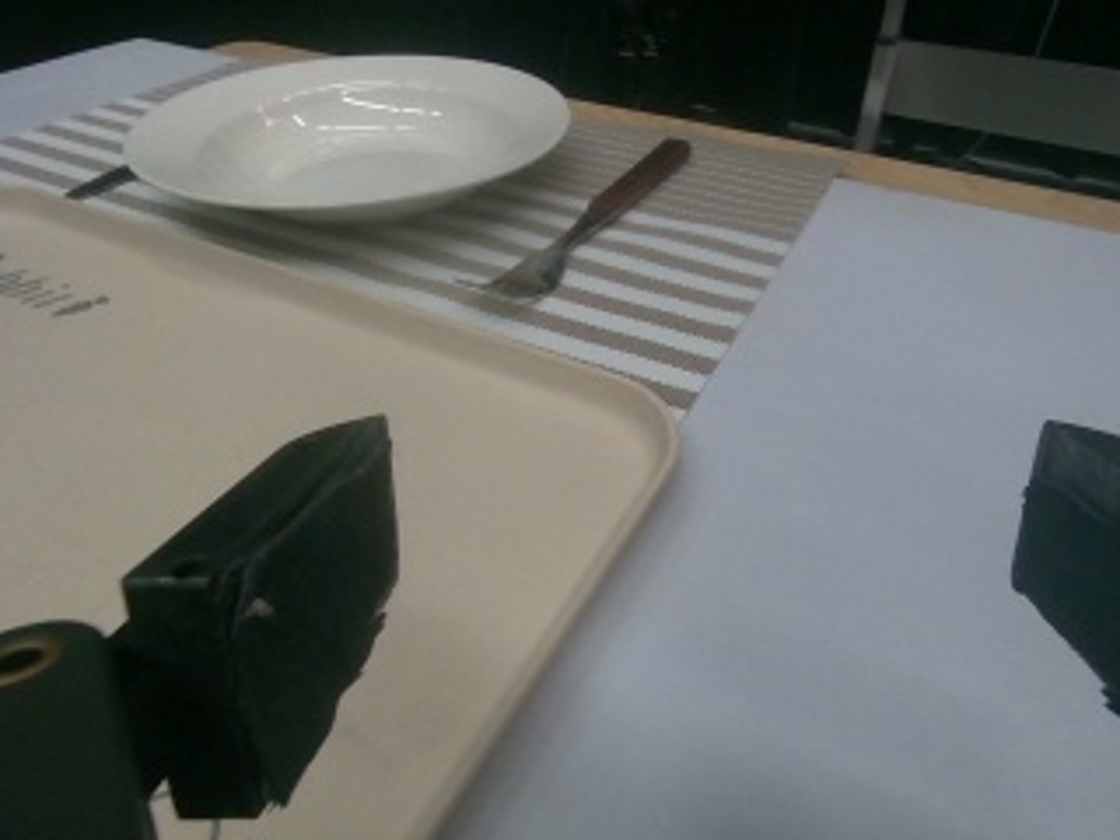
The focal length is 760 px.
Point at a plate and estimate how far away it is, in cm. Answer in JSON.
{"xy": [334, 138], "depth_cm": 43.1}
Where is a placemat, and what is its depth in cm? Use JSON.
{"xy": [649, 309], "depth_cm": 31.6}
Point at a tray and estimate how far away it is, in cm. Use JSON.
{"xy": [117, 358], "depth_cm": 27.8}
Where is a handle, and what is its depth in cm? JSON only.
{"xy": [670, 155], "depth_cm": 42.0}
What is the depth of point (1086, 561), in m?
0.082
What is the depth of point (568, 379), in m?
0.263
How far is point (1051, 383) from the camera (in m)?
0.283
